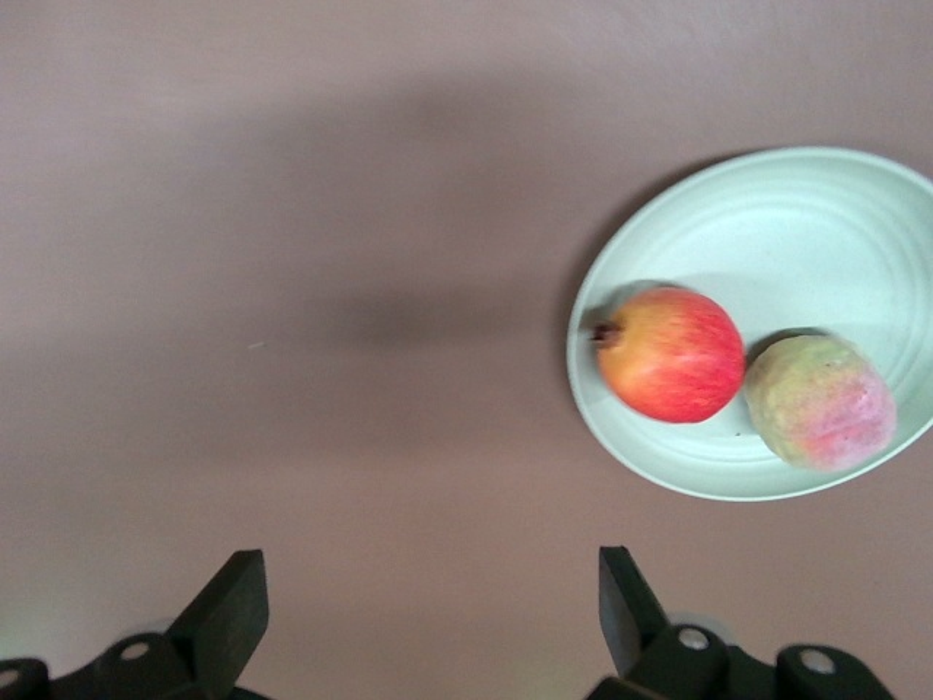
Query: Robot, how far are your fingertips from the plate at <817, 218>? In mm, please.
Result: 286 mm
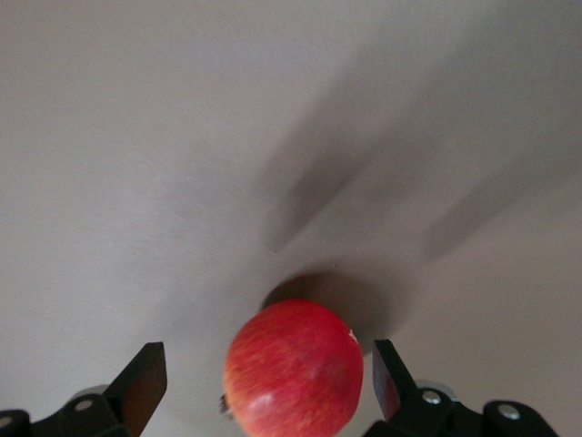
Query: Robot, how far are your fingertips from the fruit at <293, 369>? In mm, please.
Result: 14 mm
